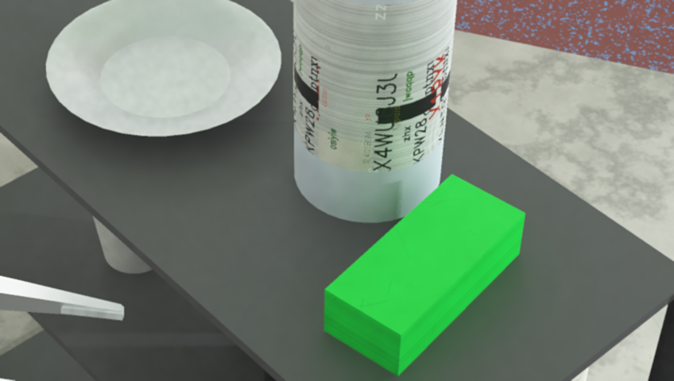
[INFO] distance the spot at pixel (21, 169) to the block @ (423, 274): 72.6 cm
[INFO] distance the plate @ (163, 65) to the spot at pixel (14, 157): 51.9 cm
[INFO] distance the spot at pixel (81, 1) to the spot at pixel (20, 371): 36.6 cm
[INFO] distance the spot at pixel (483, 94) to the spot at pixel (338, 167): 70.3 cm
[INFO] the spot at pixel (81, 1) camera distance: 98.3 cm
